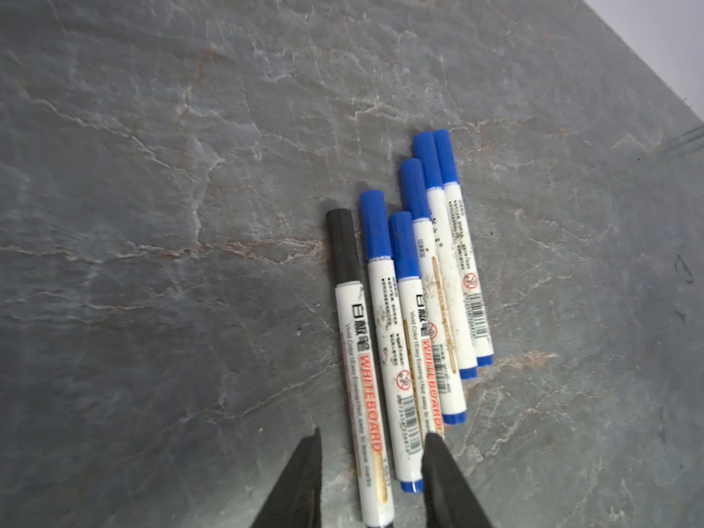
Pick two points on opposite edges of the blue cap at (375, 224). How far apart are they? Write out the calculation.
Physical span ≈ 3.3 cm
Edges: (370, 190), (380, 257)
Span in pixels = sqrt((380 - 370)^2 + (257 - 190)^2) = 68 px
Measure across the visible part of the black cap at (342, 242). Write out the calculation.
Physical span ≈ 3.5 cm
Edges: (337, 208), (348, 282)
Span in pixels = sqrt((348 - 337)^2 + (282 - 208)^2) = 75 px
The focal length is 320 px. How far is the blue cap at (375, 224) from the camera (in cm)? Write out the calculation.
Distance = focal length * physical span / span in pixels = 320 * 3.3 / 68 = 15.5 cm
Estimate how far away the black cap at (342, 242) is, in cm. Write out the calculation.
Distance = focal length * physical span / span in pixels = 320 * 3.5 / 75 = 14.9 cm
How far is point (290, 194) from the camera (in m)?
0.155
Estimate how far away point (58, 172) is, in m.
0.114
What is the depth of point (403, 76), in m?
0.208
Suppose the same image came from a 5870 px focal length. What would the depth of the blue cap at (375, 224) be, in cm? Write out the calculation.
Distance = focal length * physical span / span in pixels = 5870 * 3.3 / 68 = 284.9 cm
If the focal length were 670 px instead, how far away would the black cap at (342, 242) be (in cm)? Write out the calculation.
Distance = focal length * physical span / span in pixels = 670 * 3.5 / 75 = 31.3 cm
